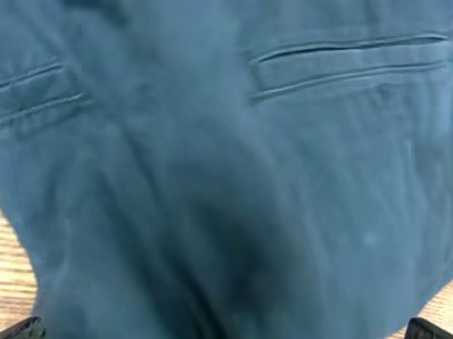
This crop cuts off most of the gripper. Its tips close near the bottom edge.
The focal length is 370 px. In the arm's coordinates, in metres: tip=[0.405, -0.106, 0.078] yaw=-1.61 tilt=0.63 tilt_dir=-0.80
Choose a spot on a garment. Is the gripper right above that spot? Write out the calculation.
Garment: at (211, 140)
Where the gripper would land: (140, 273)
Error right in the picture: about 0.034 m
Error up in the picture: about 0.065 m
Picture right, in the arm's axes = (cos(yaw), sin(yaw)) = (cos(-1.61), sin(-1.61)) = (-0.039, -0.999)
Picture up, in the arm's axes = (-sin(yaw), cos(yaw)) = (0.999, -0.039)
Move = error right * picture right + error up * picture up = 0.034 * (-0.039, -0.999) + 0.065 * (0.999, -0.039) = (0.064, -0.037) m
Target = tip + move = (0.405, -0.106) + (0.064, -0.037) = (0.469, -0.143) m
Distance to move = sqrt(0.064^2 + (-0.037)^2) = 0.074 m
Lined up (within 0.02 m)? 0.074 >= 0.02, so no
